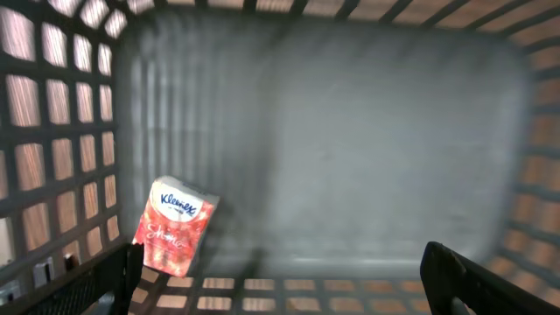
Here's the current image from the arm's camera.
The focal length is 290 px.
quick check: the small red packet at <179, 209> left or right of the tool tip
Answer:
left
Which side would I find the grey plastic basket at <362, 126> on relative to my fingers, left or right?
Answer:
right
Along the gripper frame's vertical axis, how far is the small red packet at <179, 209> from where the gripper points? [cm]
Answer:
6.3 centimeters down
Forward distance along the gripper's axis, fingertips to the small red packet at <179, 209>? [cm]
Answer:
11.2 centimeters
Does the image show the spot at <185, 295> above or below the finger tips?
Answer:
below
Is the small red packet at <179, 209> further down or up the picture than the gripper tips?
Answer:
up
